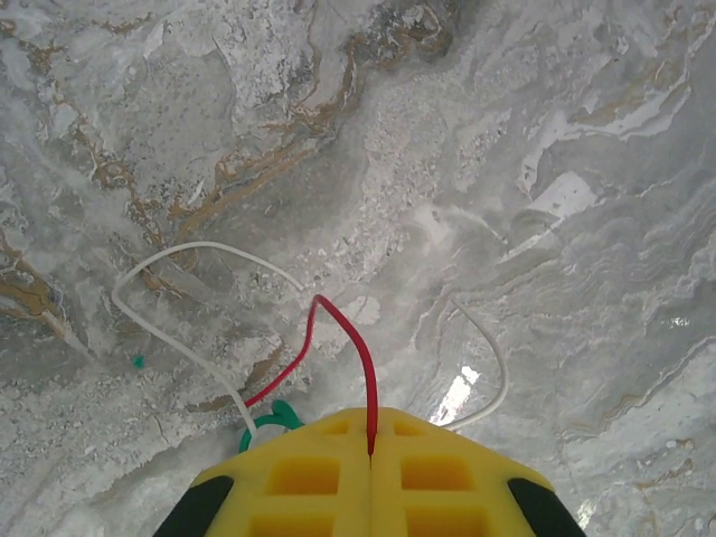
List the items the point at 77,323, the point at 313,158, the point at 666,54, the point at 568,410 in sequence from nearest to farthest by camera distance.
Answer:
1. the point at 77,323
2. the point at 313,158
3. the point at 568,410
4. the point at 666,54

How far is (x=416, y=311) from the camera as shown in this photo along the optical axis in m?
0.179

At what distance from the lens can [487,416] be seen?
18.4 centimetres

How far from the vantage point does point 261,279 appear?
16.4cm

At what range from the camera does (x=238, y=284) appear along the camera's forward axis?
161 millimetres

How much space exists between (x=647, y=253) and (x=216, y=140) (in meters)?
0.204

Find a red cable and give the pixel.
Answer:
[351, 333]

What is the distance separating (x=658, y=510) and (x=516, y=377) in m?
0.099

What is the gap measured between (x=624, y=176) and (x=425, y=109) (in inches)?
4.21

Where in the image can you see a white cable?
(168, 338)

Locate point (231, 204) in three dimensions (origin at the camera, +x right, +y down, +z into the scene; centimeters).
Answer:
(-4.9, -2.4, 16.3)

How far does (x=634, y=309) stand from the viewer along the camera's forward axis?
0.208 m

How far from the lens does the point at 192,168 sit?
16.0 cm

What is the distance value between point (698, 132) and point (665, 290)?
8.8 cm

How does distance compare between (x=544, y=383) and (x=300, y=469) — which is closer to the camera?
(x=300, y=469)

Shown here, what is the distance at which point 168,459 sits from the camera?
0.494 feet

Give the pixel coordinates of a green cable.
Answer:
(275, 420)

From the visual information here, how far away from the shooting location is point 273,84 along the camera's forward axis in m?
0.170

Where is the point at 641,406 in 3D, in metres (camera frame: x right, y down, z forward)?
(0.131, 0.065, 0.205)

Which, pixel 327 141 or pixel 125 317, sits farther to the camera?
pixel 327 141
